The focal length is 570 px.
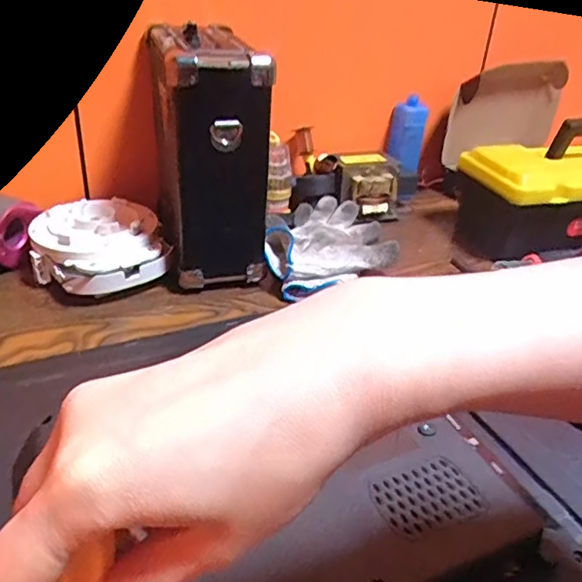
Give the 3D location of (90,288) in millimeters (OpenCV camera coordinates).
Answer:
(-203, -3, 581)

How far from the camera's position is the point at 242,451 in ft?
0.479

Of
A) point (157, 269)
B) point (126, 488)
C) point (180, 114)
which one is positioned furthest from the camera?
point (157, 269)

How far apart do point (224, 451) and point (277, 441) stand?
0.045 feet

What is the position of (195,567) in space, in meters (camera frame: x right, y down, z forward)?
(-0.026, 0.076, 0.158)

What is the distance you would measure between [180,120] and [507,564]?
44.4cm

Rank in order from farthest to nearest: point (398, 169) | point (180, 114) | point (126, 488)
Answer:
point (398, 169)
point (180, 114)
point (126, 488)

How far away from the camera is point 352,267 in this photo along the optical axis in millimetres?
660

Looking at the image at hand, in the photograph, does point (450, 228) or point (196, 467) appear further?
point (450, 228)

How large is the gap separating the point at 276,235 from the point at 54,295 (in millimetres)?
249

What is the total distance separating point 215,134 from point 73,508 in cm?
45.1

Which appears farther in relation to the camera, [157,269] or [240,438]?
[157,269]

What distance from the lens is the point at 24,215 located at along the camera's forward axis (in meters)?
0.628

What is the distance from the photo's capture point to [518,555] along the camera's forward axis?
319mm

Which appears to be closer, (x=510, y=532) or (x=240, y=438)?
(x=240, y=438)

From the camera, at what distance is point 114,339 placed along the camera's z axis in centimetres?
55.9

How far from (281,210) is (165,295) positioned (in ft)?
0.780

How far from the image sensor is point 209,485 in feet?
0.474

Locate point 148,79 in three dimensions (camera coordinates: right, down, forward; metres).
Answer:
(-0.169, -0.252, 0.680)

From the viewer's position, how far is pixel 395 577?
0.296 metres

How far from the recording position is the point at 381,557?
0.301 metres

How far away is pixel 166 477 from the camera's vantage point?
142 millimetres
